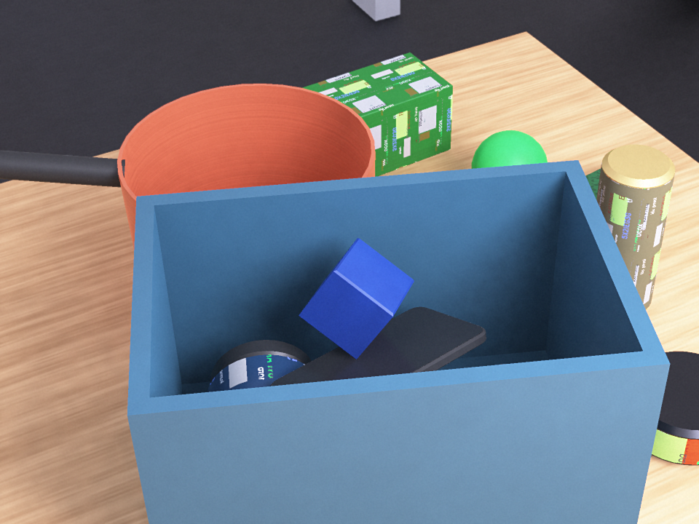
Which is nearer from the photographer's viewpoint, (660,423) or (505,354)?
(660,423)

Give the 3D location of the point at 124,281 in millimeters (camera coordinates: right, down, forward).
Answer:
(-186, 16, 1002)

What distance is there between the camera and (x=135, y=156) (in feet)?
3.200

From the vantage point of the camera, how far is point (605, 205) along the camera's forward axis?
2.938ft

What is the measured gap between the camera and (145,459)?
26.60 inches

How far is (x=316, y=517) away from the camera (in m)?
0.725

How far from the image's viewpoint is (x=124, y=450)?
85.9 cm

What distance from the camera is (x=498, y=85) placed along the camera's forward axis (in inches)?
48.24

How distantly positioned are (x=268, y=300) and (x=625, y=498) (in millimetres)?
281

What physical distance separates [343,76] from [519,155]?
18.9cm

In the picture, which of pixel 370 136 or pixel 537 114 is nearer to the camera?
pixel 370 136

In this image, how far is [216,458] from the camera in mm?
682

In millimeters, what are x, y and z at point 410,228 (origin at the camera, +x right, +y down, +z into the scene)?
(42, -23, 833)

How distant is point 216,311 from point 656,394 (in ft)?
1.059

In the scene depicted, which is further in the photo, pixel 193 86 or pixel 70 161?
pixel 193 86

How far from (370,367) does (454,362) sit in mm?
148

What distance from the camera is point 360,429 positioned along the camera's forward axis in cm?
68.0
